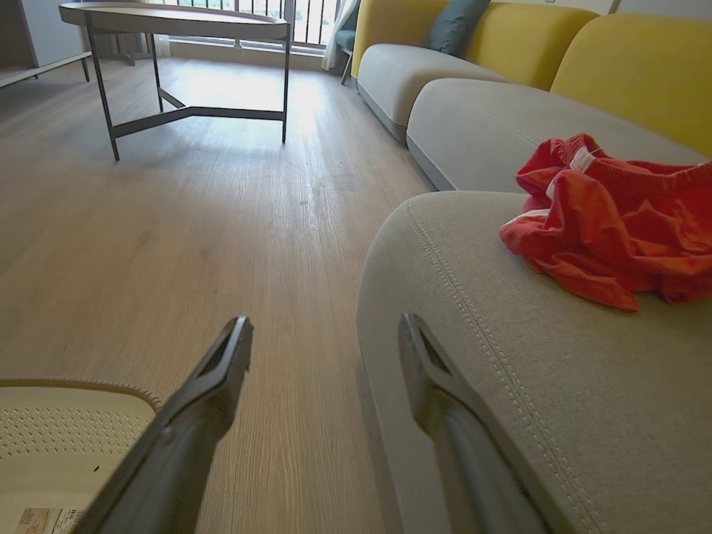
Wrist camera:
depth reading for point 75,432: 0.415 m
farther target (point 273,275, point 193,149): point 193,149
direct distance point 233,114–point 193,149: 0.230 m
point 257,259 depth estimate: 0.887 m
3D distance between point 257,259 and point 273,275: 0.072 m
